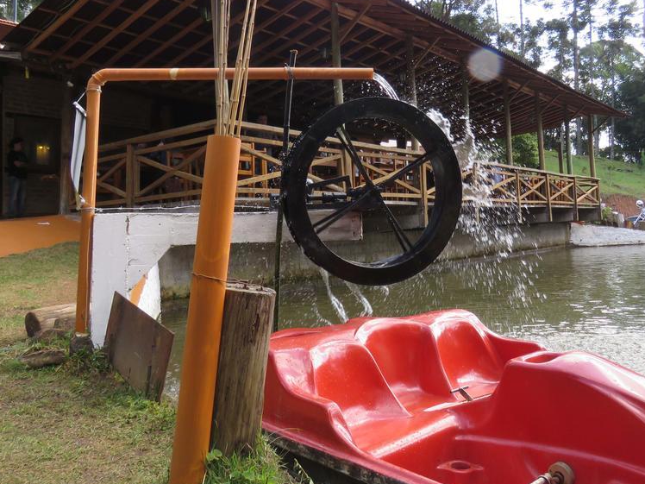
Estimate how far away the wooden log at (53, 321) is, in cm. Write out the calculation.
Opposite edges: (23, 323), (75, 316)
True span ≈ 38.5 cm
Span in pixels = sqrt((75 - 23)^2 + (323 - 316)^2) = 52 px
Focal length ≈ 530 px
Distance = focal length * true span / span in pixels = 530 * 38.5 / 52 = 392.4 cm
